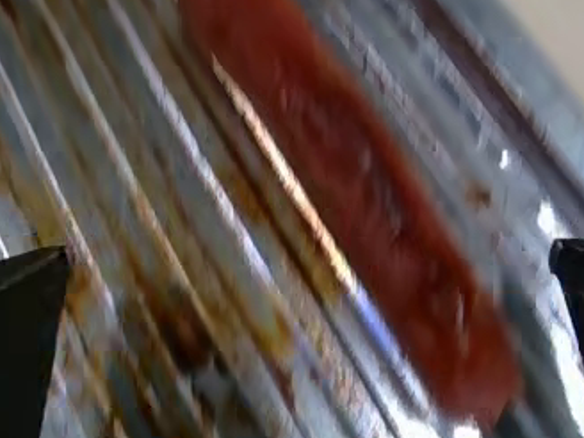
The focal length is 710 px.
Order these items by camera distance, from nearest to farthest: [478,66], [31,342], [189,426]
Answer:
[31,342], [189,426], [478,66]

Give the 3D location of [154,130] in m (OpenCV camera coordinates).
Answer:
(-0.027, -0.017, 0.136)

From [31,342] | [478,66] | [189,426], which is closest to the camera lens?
[31,342]

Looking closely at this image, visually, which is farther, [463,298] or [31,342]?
[463,298]

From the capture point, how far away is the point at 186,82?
0.14 meters

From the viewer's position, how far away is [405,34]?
0.473 ft

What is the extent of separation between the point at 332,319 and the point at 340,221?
18mm

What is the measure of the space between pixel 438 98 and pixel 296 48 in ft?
0.10

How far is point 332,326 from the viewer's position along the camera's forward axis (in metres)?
0.12

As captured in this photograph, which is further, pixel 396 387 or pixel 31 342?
pixel 396 387

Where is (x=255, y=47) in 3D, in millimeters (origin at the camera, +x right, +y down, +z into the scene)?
(-7, -34, 139)

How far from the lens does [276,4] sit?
14.2cm

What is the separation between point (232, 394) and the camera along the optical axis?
0.12 m

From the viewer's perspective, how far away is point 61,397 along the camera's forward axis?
0.386 feet

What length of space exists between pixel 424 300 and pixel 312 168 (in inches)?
1.26

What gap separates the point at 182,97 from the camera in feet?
0.45

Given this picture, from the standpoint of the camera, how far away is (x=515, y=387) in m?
0.12

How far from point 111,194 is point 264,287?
0.110 feet

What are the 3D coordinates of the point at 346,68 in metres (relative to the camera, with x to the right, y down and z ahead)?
(0.011, -0.030, 0.141)

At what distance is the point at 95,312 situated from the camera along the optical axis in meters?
0.12

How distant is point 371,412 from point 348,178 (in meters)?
0.04

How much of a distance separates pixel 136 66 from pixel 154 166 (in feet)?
0.07
